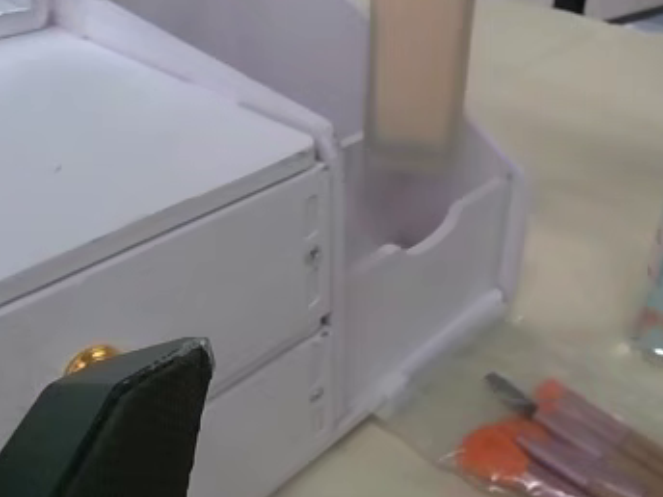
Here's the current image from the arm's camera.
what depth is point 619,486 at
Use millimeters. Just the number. 249
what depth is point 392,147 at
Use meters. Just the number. 0.275
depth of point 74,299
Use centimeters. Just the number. 15.8
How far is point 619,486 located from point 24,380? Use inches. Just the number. 7.6
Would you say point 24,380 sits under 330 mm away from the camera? yes
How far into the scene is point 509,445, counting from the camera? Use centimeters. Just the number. 26.5
